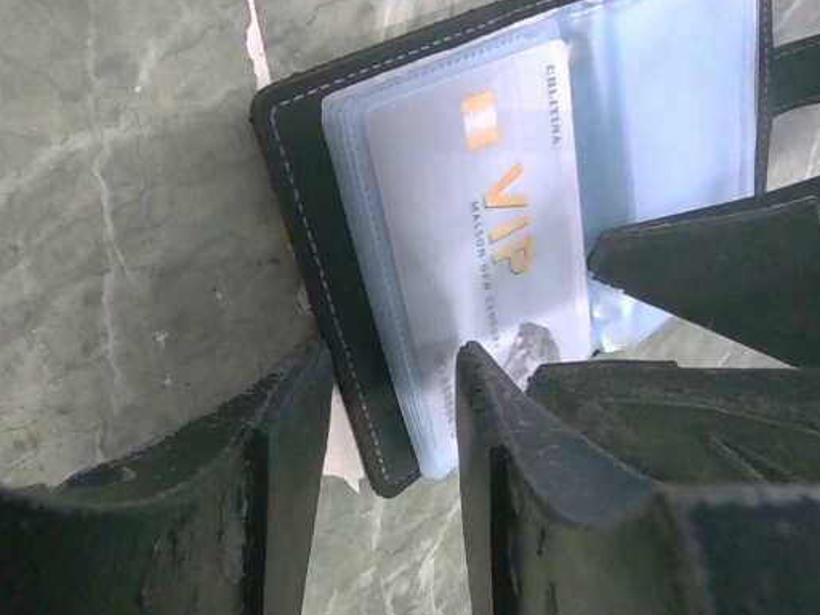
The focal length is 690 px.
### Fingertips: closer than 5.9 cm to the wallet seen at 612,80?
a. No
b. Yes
a. No

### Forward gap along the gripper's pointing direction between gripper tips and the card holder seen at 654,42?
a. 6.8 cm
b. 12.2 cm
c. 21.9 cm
a. 6.8 cm

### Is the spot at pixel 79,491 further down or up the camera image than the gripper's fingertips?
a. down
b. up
a. down

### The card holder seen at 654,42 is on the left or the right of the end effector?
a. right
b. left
a. right

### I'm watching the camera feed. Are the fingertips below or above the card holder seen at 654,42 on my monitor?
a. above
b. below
b. below

